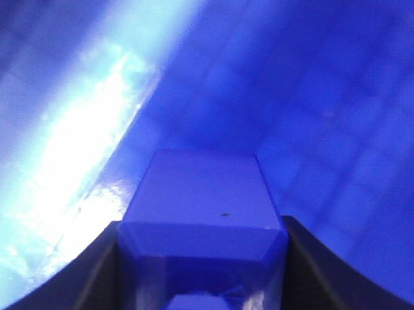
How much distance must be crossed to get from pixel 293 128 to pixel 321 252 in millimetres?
186

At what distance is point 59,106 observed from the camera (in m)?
0.28

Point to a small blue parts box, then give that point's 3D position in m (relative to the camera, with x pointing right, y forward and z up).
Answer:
(201,202), at (-0.002, 0.113, -0.014)

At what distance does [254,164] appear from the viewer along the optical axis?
0.15m

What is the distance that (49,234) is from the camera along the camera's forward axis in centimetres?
27.5

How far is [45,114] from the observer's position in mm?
283

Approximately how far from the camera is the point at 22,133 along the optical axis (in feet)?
0.93

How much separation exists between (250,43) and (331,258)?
0.22m

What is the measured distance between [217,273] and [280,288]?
24mm

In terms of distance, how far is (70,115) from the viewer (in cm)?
28.2

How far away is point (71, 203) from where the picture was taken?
276 mm

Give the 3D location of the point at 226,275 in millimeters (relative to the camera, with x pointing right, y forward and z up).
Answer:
(5, 92, -29)

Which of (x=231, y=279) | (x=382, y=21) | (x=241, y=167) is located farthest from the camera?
(x=382, y=21)

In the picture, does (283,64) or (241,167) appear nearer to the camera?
(241,167)

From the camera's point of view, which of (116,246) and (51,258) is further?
(51,258)

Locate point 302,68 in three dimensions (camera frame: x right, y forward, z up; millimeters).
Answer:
(69, 277, 63)

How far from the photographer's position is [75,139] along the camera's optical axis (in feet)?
0.92

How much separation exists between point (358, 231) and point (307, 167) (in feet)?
0.18
